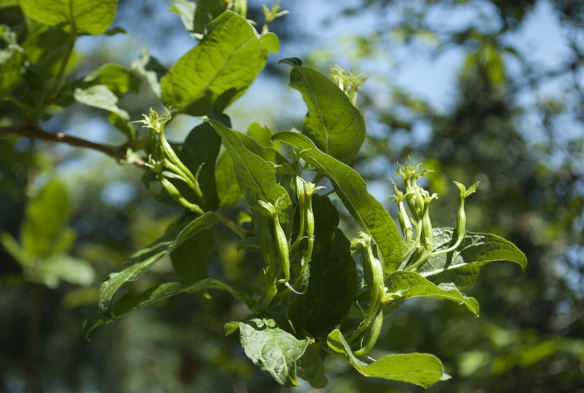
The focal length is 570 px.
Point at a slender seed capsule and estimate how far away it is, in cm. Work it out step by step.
Location: (281, 242)
Opposite edges: (278, 197), (286, 281)
Size in the image = √((286 − 278)² + (281 − 197)²) = 84 px
Real size ≈ 2.6 cm
Distance from the camera = focal length × real size / size in the image = 570 × 2.6 / 84 = 17.6 cm
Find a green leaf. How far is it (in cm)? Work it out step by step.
Location: (154, 297)
Opposite edges: (83, 322), (248, 296)
Size in the image = √((248 − 83)² + (322 − 296)²) = 167 px
Real size ≈ 5.7 cm
Distance from the camera = focal length × real size / size in the image = 570 × 5.7 / 167 = 19.5 cm
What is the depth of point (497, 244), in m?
0.20
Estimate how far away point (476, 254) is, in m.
0.20
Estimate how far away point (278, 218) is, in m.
0.18
